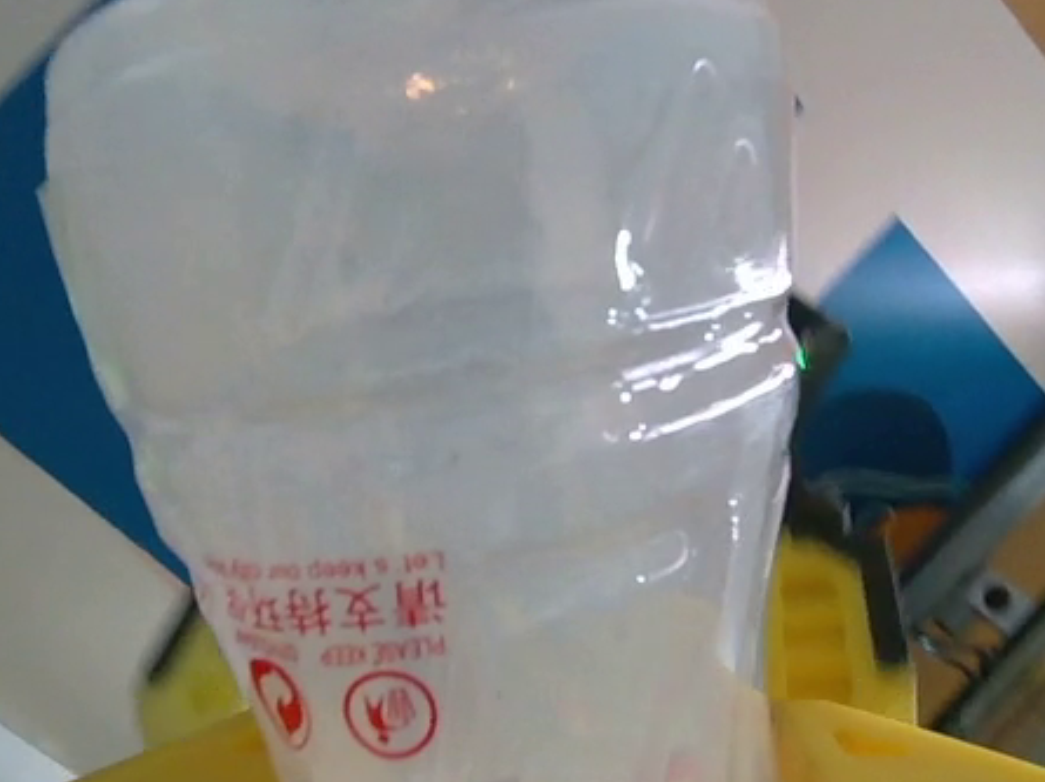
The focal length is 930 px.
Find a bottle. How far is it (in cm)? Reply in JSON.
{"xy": [466, 426], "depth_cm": 6.5}
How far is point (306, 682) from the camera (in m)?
0.065
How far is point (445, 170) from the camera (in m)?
0.066
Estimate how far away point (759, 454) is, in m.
0.078
